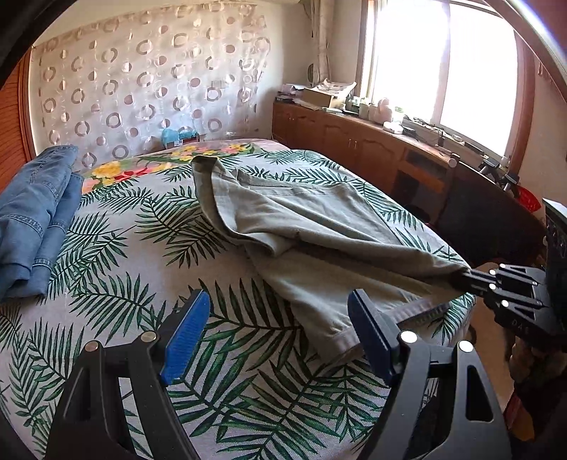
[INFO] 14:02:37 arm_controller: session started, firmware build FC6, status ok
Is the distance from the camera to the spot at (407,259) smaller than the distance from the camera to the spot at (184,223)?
yes
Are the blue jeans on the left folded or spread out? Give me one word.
Folded
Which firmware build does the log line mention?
The log line mentions firmware build FC6.
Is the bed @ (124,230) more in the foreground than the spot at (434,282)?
no
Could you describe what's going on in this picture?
A grey-green garment is stretched out on a bed with a leaf-patterned sheet, and a black gripper on the right is holding one end of it. Blue jeans sit at the left edge, and a wooden cabinet with assorted items on top stands under a bright window. Two more dark gripper fingers with blue tips reach in from the bottom.
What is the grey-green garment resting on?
It is resting on a bed covered with a pale sheet printed with green palm leaves.
